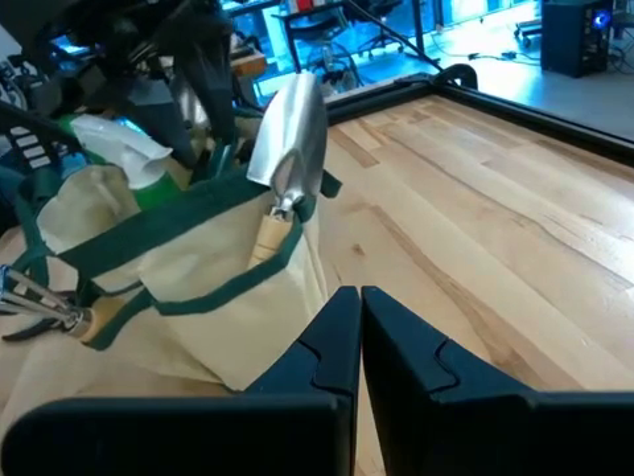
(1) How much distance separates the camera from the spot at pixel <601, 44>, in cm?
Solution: Estimated at 294.8 centimetres.
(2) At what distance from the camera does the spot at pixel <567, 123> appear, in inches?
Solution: Close to 19.2 inches.
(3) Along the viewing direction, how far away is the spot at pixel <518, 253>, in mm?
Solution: It's 344 millimetres away.
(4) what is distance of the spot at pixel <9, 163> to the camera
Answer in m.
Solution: The camera is 0.661 metres from the spot at pixel <9, 163>.
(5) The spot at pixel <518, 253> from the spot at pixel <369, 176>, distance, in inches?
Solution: It comes to 8.9 inches.
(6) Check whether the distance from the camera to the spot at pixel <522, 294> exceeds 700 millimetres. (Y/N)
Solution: N
